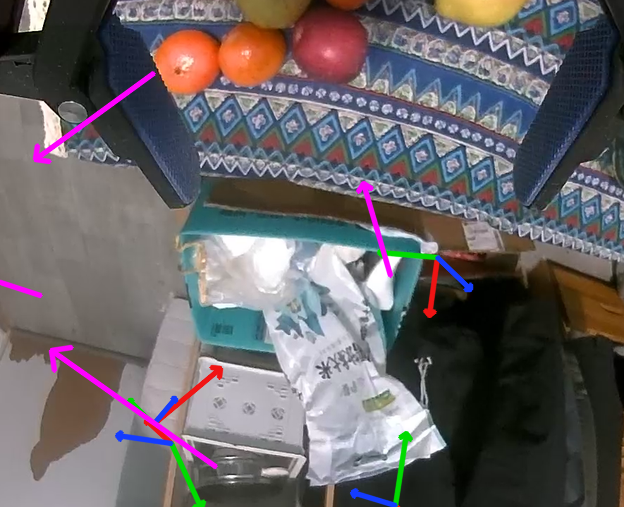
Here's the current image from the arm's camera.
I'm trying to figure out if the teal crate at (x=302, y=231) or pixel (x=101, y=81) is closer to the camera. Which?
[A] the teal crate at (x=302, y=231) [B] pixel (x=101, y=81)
[B]
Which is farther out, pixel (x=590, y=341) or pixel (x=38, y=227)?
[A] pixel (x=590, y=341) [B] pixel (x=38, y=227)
[B]
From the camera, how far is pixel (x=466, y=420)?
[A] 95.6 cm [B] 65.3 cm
[B]
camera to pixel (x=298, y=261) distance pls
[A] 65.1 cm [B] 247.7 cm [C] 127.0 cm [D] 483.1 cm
[A]
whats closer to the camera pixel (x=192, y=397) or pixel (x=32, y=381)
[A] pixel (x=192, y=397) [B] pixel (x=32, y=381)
[A]
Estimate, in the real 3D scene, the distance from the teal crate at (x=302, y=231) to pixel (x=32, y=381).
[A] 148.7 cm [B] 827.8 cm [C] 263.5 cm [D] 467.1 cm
[A]
